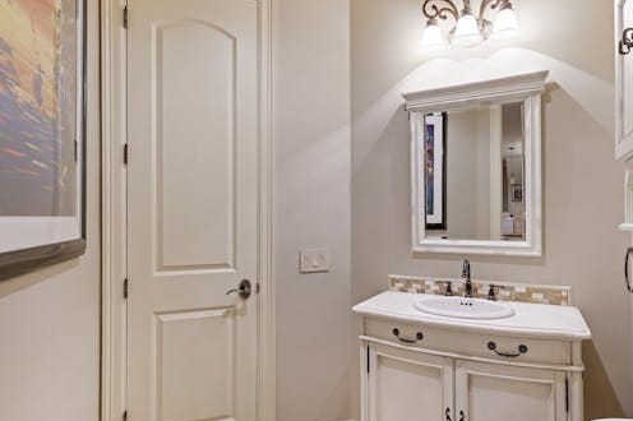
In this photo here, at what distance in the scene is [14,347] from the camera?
3.49 ft

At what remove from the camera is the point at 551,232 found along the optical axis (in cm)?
198

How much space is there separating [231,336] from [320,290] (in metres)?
0.55

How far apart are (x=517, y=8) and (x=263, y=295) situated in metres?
1.96

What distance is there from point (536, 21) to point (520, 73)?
25 cm

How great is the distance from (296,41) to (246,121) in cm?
56

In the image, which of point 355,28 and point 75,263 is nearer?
point 75,263

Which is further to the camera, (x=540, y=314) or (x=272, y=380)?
(x=272, y=380)

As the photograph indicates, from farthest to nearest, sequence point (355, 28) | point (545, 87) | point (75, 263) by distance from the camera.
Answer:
1. point (355, 28)
2. point (545, 87)
3. point (75, 263)

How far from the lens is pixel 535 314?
5.85 feet

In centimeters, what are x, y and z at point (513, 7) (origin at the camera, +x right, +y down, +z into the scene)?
(99, -102, 209)

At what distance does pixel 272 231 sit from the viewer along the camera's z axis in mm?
2362

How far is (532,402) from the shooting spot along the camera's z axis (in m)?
1.55

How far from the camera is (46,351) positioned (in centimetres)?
129

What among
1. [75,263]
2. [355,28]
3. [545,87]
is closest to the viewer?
[75,263]

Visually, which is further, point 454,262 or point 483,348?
point 454,262

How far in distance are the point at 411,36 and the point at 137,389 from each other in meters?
2.33

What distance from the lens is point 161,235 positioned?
7.12ft

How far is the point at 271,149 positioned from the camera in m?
2.38

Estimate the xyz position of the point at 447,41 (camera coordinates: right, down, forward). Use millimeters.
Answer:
(705, -907, 2269)

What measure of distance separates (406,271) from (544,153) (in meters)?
0.94

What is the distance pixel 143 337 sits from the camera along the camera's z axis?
2118mm

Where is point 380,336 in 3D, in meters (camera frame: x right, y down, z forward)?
(0.30, 0.58, 1.94)
